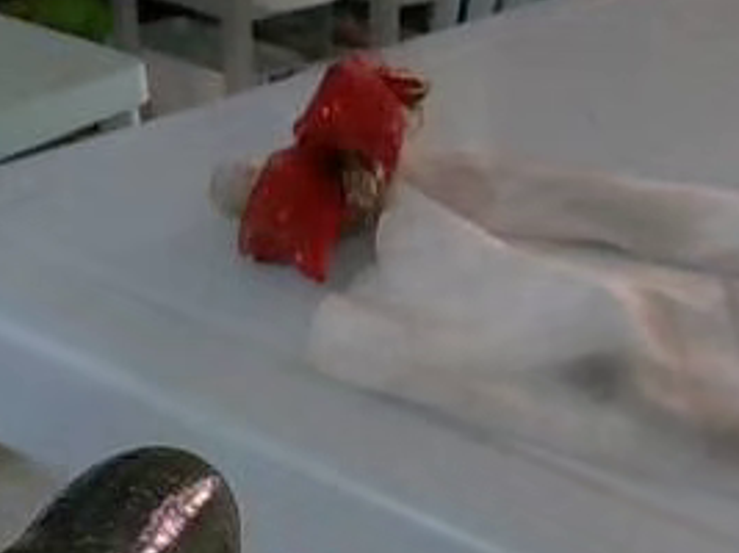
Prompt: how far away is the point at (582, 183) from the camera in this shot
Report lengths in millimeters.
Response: 397

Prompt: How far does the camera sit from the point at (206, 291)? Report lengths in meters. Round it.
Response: 0.32

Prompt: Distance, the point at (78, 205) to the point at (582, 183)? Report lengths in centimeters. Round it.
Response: 17

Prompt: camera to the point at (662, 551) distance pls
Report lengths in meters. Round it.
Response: 0.23

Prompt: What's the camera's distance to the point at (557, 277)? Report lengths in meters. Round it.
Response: 0.31

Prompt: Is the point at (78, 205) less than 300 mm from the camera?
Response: No

